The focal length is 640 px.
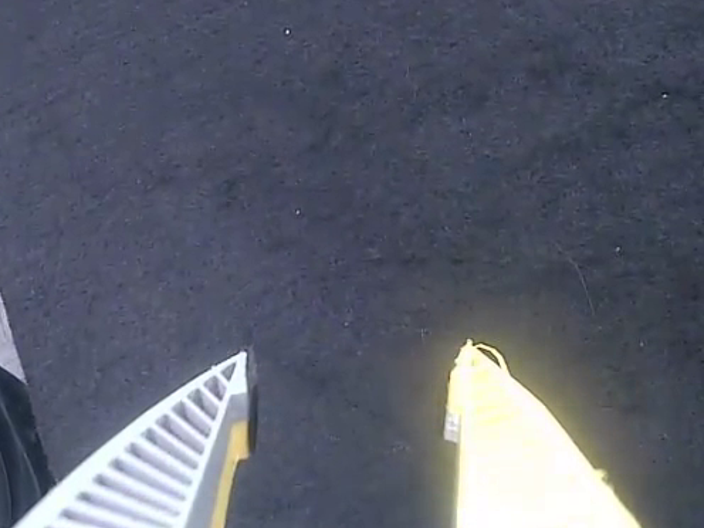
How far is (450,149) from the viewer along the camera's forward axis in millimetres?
223

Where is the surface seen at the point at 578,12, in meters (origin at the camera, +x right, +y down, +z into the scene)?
(0.079, -0.088, 0.230)

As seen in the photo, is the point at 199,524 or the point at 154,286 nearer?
the point at 199,524

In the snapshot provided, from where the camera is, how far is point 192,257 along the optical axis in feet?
0.744

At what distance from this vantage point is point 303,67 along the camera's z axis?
0.243 meters

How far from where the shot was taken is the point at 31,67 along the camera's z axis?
0.265 meters

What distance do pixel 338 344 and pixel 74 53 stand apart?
0.549ft

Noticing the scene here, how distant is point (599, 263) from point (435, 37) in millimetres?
100

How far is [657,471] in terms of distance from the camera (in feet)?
0.601

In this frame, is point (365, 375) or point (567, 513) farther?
point (365, 375)

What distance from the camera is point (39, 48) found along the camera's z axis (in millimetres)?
267

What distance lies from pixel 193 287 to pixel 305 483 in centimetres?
7.6

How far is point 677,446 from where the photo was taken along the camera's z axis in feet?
0.605

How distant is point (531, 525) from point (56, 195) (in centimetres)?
21.8

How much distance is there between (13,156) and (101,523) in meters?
0.212

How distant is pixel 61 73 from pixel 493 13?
172 millimetres

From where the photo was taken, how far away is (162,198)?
236mm

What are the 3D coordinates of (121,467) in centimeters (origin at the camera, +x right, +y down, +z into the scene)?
(-3.5, 3.1, 9.6)

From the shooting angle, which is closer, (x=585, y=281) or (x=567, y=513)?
(x=567, y=513)

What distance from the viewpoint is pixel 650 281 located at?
0.199 meters

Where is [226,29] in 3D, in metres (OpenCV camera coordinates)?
(-0.050, -0.093, 0.254)
